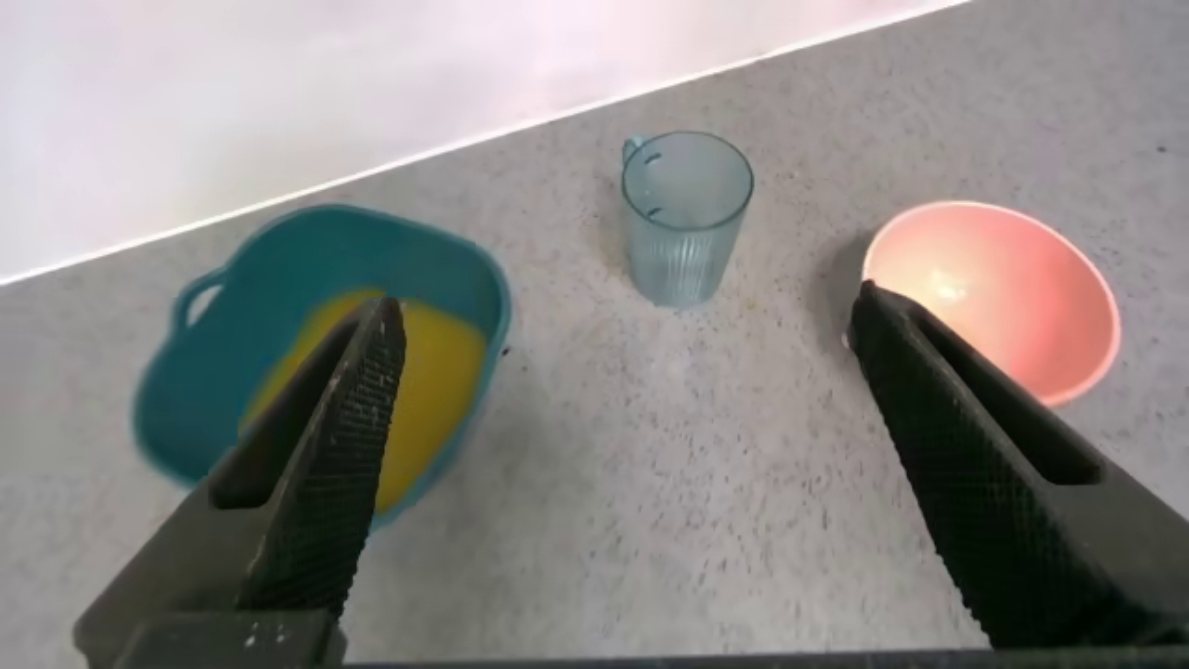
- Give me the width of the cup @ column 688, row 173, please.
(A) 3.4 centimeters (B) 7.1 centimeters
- (B) 7.1 centimeters
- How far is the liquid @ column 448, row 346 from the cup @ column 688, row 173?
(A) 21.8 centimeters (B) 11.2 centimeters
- (A) 21.8 centimeters
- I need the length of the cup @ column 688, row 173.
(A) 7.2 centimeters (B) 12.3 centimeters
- (B) 12.3 centimeters
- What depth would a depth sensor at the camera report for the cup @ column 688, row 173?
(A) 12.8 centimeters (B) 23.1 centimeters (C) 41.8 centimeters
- (C) 41.8 centimeters
